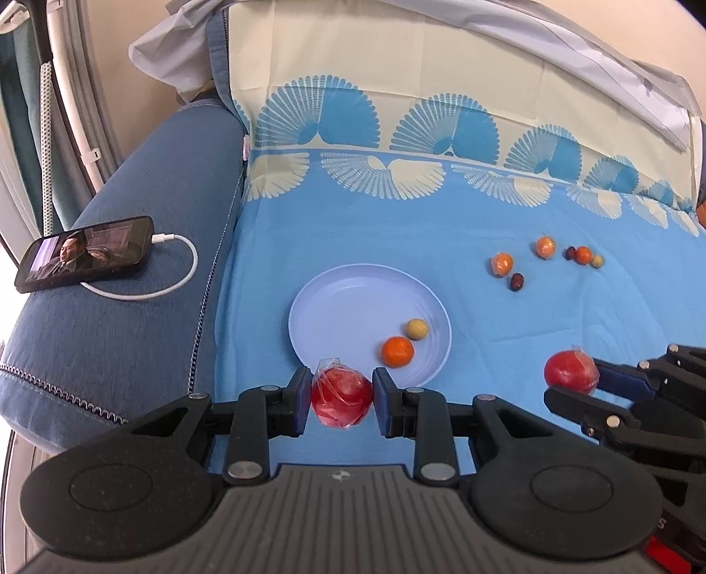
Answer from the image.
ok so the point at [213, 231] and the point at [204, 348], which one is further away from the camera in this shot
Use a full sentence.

Between the point at [213, 231] and the point at [204, 348], the object deeper in the scene is the point at [213, 231].

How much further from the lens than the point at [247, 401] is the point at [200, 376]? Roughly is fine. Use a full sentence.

The distance from the camera to the point at [200, 376] minus the distance to the point at [247, 401] comes out to 23 centimetres.

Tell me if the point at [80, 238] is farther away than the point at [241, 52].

No

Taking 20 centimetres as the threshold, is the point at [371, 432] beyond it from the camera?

Yes

